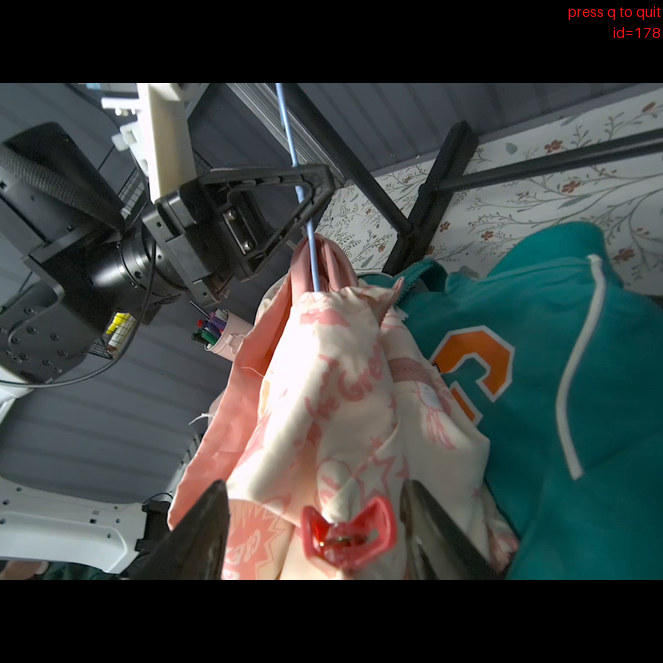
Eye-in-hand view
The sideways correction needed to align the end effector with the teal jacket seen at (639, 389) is 0.139 m to the right.
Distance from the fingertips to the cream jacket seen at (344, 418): 0.039 m.
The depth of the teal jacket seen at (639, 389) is 0.129 m.
